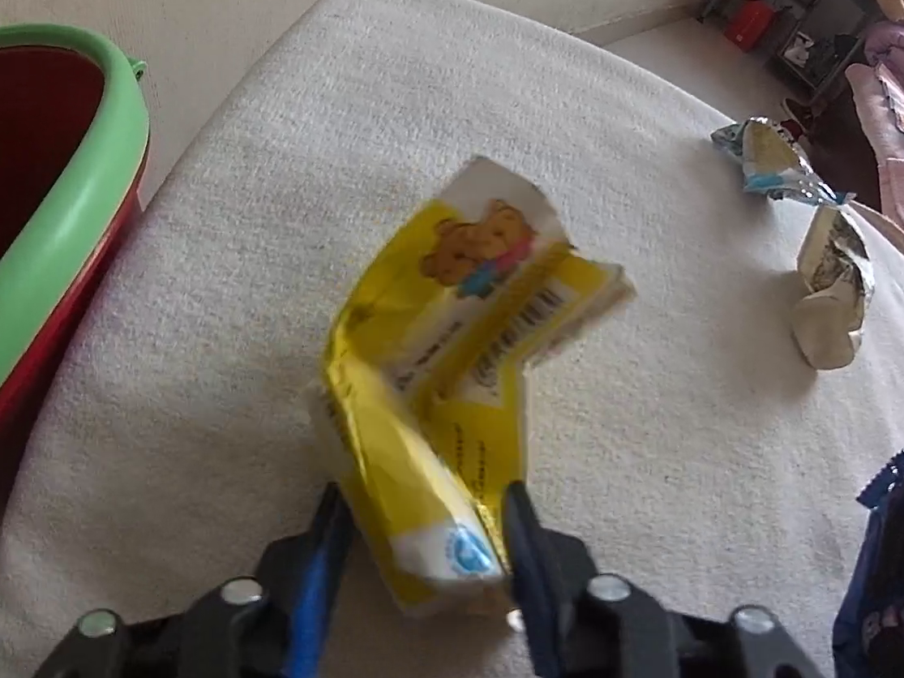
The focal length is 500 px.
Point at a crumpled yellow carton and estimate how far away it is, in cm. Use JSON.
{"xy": [432, 381], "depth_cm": 10.8}
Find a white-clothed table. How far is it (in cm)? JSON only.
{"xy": [270, 227], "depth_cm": 15.6}
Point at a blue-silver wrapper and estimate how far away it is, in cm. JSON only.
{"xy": [769, 162], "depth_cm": 21.5}
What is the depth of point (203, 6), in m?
0.331
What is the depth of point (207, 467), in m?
0.124
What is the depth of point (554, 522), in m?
0.139
